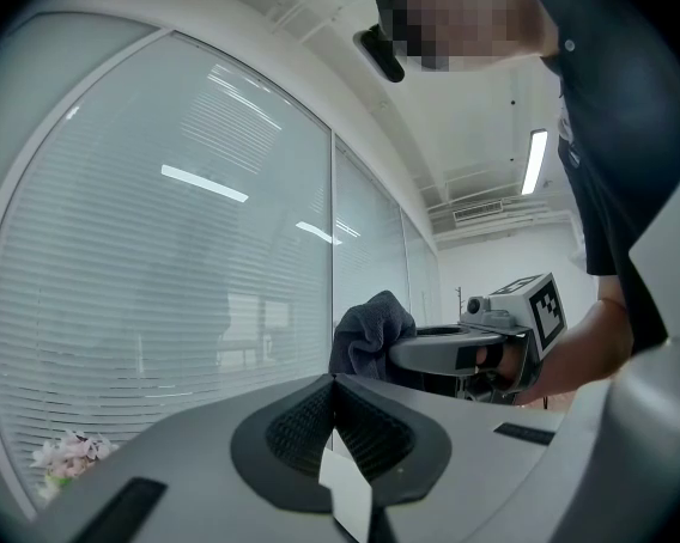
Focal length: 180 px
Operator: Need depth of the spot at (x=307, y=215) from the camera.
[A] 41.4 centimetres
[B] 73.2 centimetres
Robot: B
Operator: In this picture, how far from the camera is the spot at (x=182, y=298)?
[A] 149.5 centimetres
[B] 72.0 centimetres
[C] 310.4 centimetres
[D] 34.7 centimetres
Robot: D
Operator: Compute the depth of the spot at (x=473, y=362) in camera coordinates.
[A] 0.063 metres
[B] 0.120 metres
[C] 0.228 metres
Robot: B
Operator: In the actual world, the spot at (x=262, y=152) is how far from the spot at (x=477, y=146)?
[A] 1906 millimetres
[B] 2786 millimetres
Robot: B
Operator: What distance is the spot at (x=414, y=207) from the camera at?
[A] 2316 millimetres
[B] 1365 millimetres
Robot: A
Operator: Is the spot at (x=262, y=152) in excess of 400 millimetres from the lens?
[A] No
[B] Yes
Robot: B
